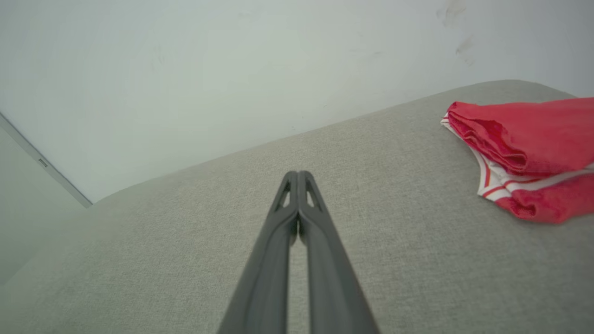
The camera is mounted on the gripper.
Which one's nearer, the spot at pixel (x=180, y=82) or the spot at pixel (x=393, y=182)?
The spot at pixel (x=393, y=182)

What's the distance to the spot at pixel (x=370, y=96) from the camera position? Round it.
Around 63 cm

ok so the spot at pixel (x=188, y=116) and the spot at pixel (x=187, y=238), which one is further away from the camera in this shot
The spot at pixel (x=188, y=116)

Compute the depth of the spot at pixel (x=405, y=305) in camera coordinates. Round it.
Around 16 cm

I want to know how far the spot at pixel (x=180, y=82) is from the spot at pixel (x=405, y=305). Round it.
Around 73 cm

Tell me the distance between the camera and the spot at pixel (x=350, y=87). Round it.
Around 62 cm

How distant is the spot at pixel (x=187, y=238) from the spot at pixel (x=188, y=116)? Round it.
Around 51 cm

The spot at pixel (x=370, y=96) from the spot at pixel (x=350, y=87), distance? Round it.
Around 6 cm

